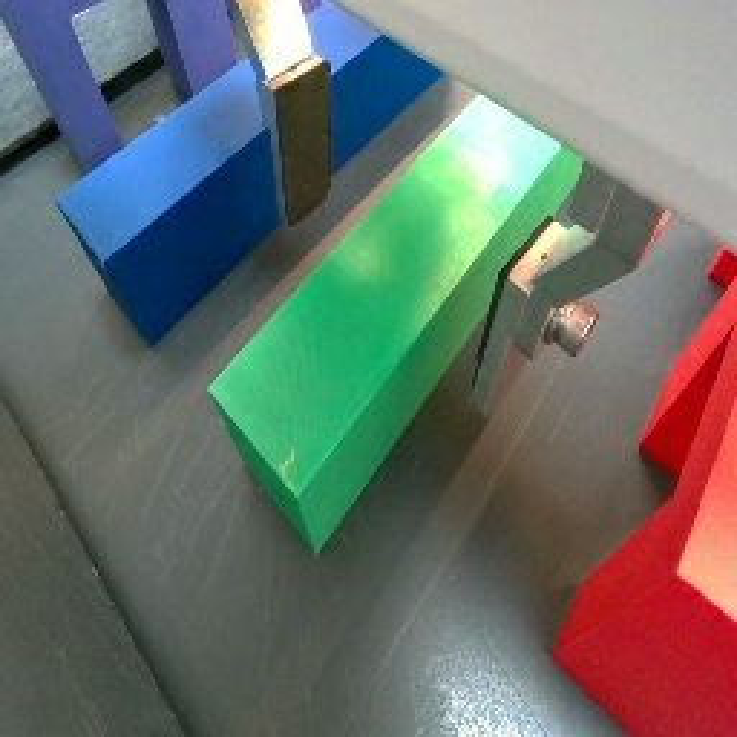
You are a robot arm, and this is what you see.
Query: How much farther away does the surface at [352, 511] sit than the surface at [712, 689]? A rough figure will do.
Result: 7 cm
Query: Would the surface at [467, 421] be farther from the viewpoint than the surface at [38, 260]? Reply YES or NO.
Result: NO
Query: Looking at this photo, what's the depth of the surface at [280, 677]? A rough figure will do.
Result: 13 cm
